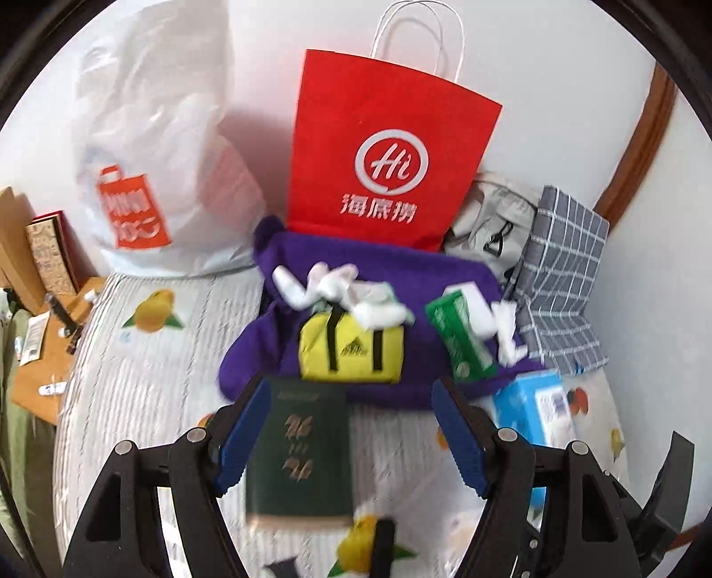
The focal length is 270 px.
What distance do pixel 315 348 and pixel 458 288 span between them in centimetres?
21.1

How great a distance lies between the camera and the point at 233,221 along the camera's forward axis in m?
0.275

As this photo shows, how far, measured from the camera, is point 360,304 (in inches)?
10.20

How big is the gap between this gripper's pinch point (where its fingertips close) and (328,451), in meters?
0.085

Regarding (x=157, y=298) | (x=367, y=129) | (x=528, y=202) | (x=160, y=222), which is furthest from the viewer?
(x=528, y=202)

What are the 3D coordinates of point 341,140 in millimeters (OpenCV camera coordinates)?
(-10, -182, 255)

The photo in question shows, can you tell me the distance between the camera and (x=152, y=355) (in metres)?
0.242

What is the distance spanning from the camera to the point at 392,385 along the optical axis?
252 millimetres

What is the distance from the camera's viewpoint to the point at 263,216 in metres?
0.333

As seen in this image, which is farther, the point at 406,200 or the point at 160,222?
the point at 406,200

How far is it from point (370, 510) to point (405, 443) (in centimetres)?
7.9

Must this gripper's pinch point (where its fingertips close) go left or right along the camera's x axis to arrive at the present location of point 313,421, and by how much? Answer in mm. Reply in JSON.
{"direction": "left", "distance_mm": 28}

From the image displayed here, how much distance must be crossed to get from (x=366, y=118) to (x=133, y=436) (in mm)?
405

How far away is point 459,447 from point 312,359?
0.626ft

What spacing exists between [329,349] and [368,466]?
0.123 meters

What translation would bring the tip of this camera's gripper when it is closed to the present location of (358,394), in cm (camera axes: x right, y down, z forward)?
(0.6, 4.3, 11.2)

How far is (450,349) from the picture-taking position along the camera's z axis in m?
0.319

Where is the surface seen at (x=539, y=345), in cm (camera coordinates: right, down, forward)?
(27.4, 5.4, 33.0)

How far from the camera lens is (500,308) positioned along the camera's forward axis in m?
0.334

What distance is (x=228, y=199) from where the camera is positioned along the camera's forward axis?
0.250 metres

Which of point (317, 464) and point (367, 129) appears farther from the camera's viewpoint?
point (367, 129)

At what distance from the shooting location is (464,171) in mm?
290

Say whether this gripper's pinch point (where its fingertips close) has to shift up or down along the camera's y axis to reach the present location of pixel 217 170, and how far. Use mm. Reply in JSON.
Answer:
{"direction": "up", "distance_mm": 167}

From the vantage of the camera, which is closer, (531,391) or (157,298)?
(531,391)

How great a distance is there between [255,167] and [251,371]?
31.7 centimetres

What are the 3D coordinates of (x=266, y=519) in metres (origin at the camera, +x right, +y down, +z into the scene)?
(-0.058, 0.143, 0.138)

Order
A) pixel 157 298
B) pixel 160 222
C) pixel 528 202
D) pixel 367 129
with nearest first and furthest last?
pixel 160 222 → pixel 367 129 → pixel 157 298 → pixel 528 202
